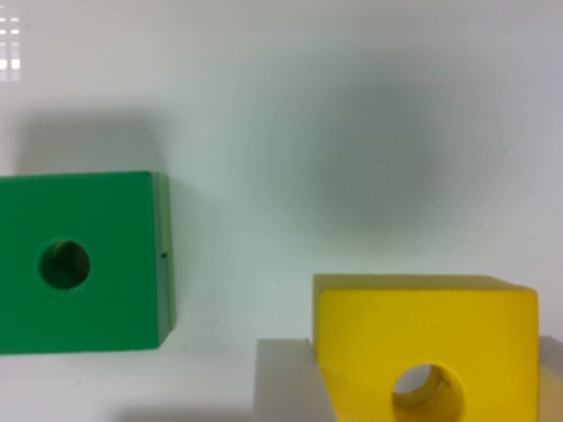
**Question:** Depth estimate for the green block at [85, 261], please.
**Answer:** 0.203 m

